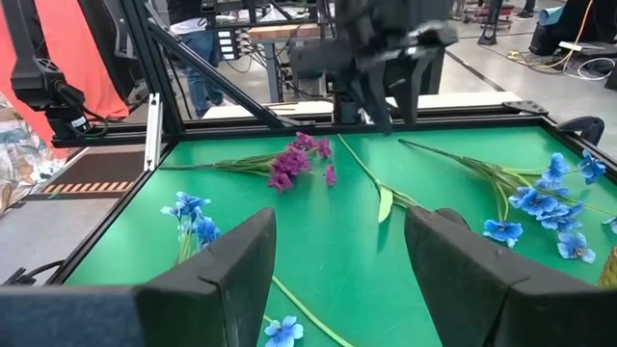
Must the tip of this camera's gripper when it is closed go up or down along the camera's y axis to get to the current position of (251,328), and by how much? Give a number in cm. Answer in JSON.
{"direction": "down", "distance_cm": 2.0}

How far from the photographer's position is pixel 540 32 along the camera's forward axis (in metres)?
3.307

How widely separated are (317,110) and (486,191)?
389 millimetres

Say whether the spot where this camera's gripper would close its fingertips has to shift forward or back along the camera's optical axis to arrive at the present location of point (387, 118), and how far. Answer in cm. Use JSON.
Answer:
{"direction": "forward", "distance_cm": 22.4}

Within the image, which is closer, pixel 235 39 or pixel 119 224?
pixel 119 224

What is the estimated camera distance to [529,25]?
4.322 metres

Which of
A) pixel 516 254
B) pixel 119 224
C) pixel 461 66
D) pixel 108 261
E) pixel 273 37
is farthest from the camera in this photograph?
pixel 461 66

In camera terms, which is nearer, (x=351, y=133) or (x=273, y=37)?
(x=351, y=133)

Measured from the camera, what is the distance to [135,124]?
27.77 inches

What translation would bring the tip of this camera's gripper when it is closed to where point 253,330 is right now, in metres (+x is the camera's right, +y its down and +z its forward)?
(-0.024, 0.022, -0.030)

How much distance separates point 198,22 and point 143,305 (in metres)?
2.345

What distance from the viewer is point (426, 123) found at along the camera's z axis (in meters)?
0.596

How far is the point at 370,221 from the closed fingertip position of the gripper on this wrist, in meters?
0.312

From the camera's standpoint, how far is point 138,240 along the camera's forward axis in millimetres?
415

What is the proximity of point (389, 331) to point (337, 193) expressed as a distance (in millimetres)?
212

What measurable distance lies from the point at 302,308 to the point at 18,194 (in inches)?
102.48

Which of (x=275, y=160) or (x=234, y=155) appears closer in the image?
(x=275, y=160)

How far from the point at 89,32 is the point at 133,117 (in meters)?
0.840

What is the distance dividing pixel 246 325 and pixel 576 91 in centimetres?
353.8

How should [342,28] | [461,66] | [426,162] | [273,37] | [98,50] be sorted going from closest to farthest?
[342,28] < [426,162] < [273,37] < [98,50] < [461,66]

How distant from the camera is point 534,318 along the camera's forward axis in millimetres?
52

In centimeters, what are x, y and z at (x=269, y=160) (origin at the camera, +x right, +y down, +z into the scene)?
(-5.9, -1.6, 49.7)

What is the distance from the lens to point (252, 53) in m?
1.918

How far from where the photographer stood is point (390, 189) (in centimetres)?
45.3

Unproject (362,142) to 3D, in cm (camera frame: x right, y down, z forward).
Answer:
(10.2, -5.3, 58.2)

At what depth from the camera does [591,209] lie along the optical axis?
392 millimetres

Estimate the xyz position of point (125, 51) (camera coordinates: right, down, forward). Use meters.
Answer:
(-1.872, -1.229, 3.210)
